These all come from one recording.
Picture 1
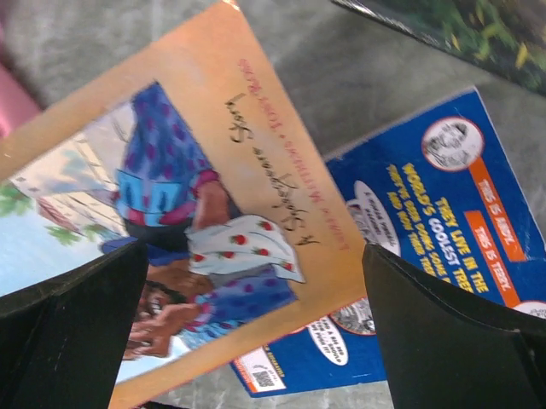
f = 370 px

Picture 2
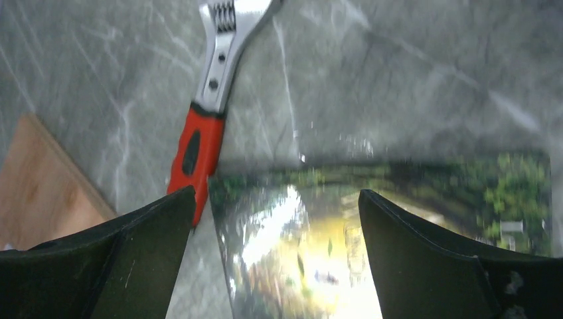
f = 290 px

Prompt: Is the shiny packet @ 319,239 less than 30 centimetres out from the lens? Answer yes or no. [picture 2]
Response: yes

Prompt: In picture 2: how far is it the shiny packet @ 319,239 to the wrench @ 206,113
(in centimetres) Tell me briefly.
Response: Around 12.7 centimetres, point to point.

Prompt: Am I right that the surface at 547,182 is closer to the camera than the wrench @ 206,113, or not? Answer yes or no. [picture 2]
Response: yes

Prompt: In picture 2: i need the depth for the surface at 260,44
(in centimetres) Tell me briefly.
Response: It's 20.8 centimetres away.

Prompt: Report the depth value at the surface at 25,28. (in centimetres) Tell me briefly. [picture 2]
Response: The depth is 30.6 centimetres.

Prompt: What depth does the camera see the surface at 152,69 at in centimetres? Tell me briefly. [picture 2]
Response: Maybe 24.9 centimetres.

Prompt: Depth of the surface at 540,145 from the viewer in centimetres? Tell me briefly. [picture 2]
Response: The camera is 15.8 centimetres from the surface at 540,145.

